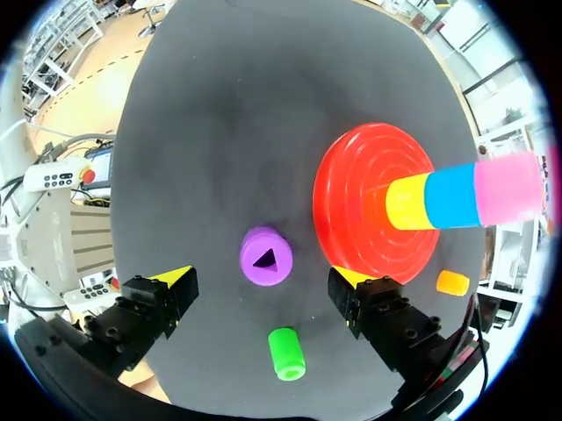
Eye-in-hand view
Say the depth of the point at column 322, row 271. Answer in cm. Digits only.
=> 15.4
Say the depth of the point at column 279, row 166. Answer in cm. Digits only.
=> 15.7
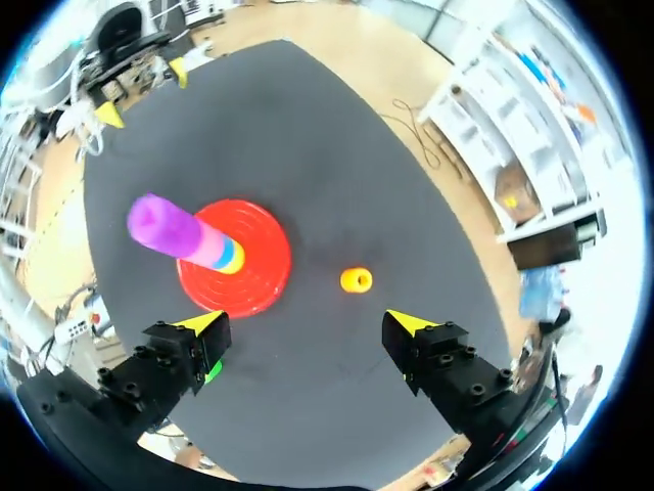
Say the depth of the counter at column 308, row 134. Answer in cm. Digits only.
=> 35.2
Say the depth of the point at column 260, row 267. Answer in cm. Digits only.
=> 28.0
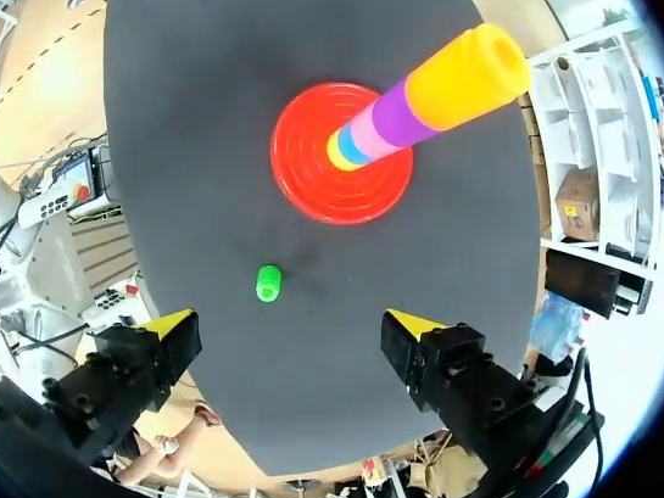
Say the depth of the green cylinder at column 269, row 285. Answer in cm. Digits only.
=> 25.8
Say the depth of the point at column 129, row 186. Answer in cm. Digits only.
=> 25.5
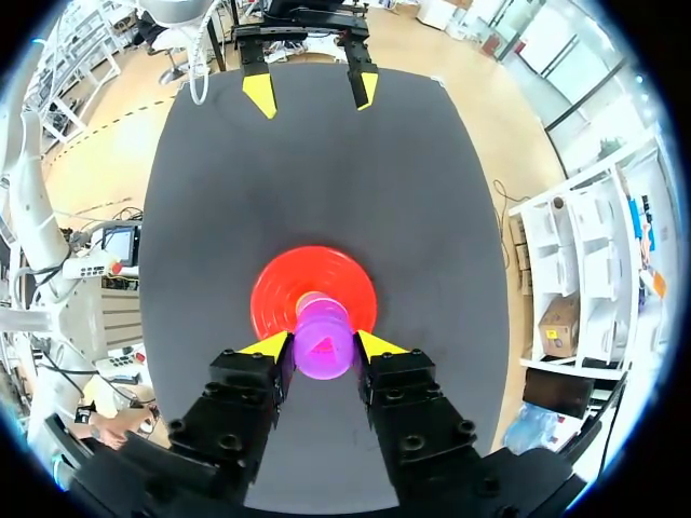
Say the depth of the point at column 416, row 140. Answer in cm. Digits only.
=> 37.0
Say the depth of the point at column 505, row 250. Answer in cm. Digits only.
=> 115.1
